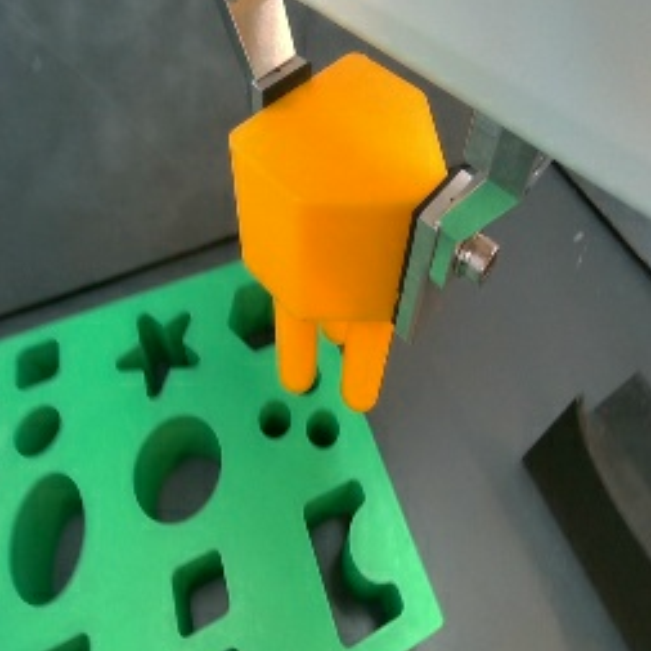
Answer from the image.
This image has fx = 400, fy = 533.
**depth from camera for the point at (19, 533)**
about 22.5 cm

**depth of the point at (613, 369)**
about 36.5 cm

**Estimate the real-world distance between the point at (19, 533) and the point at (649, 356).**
about 50.3 cm

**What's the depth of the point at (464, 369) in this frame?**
about 35.2 cm

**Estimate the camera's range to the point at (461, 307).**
about 38.4 cm

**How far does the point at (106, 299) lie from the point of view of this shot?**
about 35.4 cm

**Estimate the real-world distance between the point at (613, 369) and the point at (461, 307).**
about 13.9 cm

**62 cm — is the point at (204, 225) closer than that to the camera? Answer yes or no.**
yes

